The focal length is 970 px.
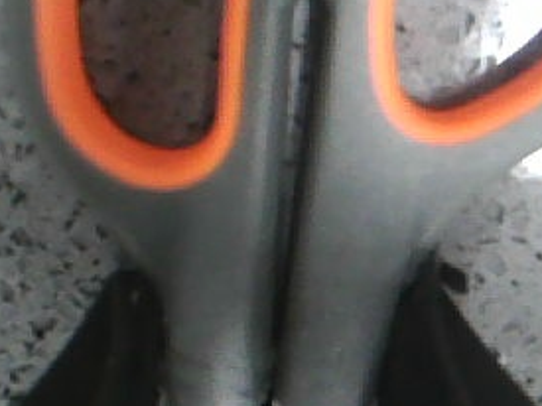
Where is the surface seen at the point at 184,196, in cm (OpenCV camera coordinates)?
(-1.0, -0.1, 11.0)

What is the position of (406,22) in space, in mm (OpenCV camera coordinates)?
(16, -21, 114)

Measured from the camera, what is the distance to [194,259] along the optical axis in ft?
0.366

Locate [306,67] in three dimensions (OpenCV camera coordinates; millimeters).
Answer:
(4, -16, 111)

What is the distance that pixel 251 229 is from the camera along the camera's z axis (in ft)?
0.361

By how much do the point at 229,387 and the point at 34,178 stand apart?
35 mm

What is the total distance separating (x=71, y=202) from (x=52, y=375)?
0.035m

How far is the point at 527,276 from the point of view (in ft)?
0.402

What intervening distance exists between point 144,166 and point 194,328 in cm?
1.9

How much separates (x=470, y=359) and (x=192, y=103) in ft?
0.147

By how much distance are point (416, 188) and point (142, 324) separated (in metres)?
0.033

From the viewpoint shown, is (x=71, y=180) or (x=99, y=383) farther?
(x=71, y=180)

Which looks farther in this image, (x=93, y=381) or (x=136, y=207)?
(x=136, y=207)

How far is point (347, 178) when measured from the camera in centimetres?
10.7

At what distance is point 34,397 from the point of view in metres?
0.088

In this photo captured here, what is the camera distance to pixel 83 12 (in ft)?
0.378

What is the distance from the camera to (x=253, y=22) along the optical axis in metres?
0.104

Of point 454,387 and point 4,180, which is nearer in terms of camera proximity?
point 454,387

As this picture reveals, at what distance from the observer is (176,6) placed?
114 mm

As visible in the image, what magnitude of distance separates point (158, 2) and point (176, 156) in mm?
19

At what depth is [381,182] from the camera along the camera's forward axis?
0.108 m
